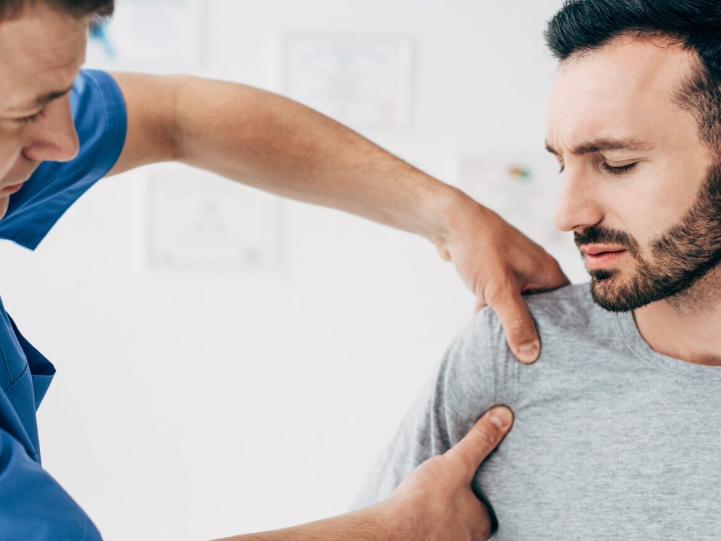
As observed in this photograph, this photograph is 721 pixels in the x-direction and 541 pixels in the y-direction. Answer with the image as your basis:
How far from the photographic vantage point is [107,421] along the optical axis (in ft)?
9.10

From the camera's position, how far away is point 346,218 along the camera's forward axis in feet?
9.13

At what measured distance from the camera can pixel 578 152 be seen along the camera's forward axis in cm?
113

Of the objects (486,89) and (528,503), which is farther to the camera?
(486,89)

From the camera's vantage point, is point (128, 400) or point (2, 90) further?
point (128, 400)

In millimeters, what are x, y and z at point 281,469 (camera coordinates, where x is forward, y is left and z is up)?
(2834, 279, -703)

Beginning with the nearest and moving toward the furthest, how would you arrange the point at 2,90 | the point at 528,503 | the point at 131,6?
1. the point at 2,90
2. the point at 528,503
3. the point at 131,6

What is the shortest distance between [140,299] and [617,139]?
79.8 inches

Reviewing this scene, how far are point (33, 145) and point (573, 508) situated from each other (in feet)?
2.88

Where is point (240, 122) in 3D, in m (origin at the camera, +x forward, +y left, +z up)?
(1.26, 0.19, 0.23)

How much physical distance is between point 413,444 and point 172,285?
5.44 ft

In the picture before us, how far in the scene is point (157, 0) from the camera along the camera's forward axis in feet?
8.93

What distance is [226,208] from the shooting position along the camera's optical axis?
2.79 metres

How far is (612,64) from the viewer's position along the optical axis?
1.11 m

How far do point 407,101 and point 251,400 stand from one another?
1.17 m

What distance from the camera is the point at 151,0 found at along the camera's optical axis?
2.73 metres

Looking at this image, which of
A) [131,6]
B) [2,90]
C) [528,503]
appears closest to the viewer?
[2,90]

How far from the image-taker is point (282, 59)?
2.73 meters

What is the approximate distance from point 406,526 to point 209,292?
182 cm

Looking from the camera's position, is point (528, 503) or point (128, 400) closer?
point (528, 503)

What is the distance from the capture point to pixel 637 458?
1.16 metres

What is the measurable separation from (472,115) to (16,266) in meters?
1.64

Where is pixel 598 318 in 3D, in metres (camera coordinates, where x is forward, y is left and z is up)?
(1.28, -0.38, -0.08)
